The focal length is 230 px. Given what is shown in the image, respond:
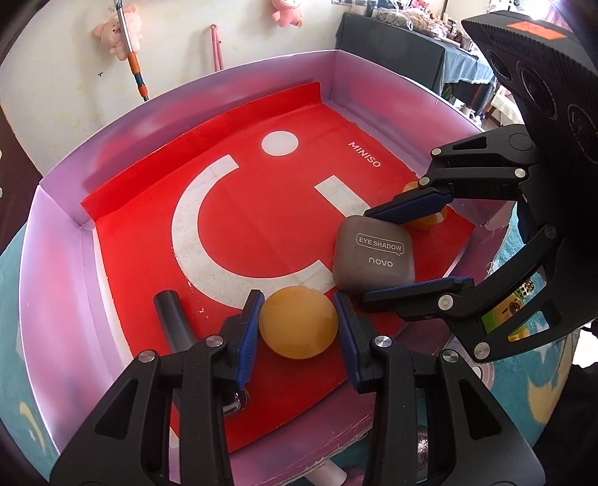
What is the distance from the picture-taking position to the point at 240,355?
7.2 centimetres

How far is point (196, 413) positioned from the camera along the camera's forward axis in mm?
44

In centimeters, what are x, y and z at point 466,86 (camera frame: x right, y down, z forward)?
(142.3, -127.9, 121.9)

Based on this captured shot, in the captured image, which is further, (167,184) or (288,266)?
(167,184)

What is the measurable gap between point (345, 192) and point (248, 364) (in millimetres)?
132

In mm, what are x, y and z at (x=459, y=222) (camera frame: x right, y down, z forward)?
(133, -13, 154)

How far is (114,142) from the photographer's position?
4.86 inches

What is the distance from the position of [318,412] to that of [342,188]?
14.7 centimetres

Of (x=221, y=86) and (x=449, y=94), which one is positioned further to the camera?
(x=449, y=94)

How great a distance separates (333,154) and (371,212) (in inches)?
2.84

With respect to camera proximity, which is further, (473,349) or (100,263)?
(100,263)

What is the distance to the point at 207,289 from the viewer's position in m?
0.128

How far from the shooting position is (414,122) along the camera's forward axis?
16.8 centimetres

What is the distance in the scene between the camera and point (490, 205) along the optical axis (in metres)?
0.141

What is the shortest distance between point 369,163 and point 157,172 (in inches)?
6.98

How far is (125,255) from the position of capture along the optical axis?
0.441 ft

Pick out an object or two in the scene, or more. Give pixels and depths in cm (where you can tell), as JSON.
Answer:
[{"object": "orange ball", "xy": [299, 323], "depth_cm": 10.0}, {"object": "lilac box", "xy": [56, 280]}, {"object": "case", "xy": [374, 254], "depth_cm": 12.1}, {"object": "black cylinder", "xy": [172, 310], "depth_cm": 10.7}]

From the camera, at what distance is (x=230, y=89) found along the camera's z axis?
0.158 metres
